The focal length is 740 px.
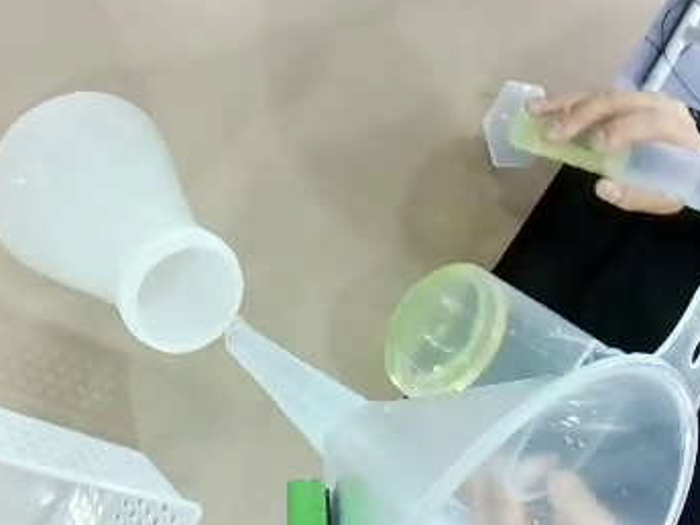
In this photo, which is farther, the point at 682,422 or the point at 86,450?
the point at 86,450

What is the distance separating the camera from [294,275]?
497 mm

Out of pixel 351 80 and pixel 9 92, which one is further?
pixel 351 80

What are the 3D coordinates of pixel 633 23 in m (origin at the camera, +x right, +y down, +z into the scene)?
(0.253, -0.218, 0.604)

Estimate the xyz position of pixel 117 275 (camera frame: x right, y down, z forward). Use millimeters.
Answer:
(-85, 4, 259)

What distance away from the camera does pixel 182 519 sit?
0.434 meters

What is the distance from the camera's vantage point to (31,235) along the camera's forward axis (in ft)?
1.084

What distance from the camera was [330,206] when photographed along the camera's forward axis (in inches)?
19.48

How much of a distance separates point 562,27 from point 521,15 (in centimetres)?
4.9

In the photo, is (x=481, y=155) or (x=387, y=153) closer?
(x=387, y=153)

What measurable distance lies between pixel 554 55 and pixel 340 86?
0.202m

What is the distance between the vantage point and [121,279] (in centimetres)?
25.4

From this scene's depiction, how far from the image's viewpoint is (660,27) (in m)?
1.952

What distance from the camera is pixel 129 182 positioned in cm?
29.9

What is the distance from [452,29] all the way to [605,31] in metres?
0.173

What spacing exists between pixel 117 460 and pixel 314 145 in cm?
23.7

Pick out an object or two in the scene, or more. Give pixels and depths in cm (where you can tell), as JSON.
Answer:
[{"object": "frosted conical flask", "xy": [78, 184], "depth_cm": 31.0}, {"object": "clear plastic funnel", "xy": [548, 438]}]

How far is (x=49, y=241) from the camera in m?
0.314
